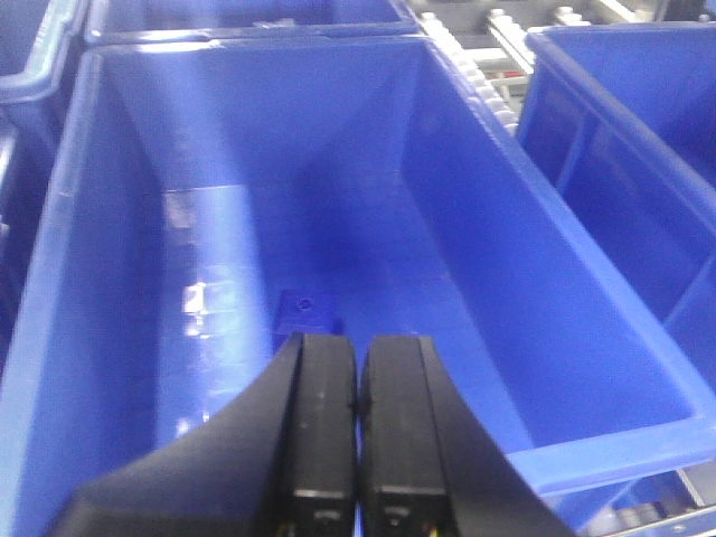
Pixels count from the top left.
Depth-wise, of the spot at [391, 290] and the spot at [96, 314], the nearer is the spot at [96, 314].
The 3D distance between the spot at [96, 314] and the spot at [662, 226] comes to 43.2 centimeters.
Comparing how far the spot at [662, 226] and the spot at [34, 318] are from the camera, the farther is the spot at [662, 226].
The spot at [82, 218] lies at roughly 38.0 centimeters from the camera.
